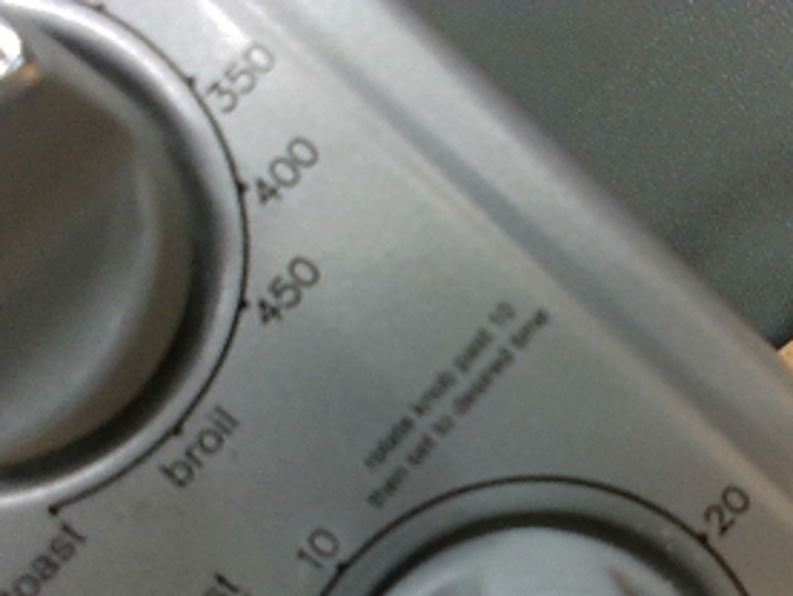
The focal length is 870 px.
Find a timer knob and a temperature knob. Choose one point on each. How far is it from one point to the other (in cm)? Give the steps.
Timer knob: at (548, 568), depth: about 7.1 cm
Temperature knob: at (73, 259), depth: about 6.3 cm
Offset in the image plane: about 4.2 cm
Depth offset = 7.1 - 6.3 = 0.8 cm
Straight-line distance = sqrt(offset in the image plane^2 + depth offset^2) = sqrt(4.2^2 + 0.8^2) = 4.3 cm
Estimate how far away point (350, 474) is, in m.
0.072
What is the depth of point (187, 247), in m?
0.069
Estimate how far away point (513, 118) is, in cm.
7.5
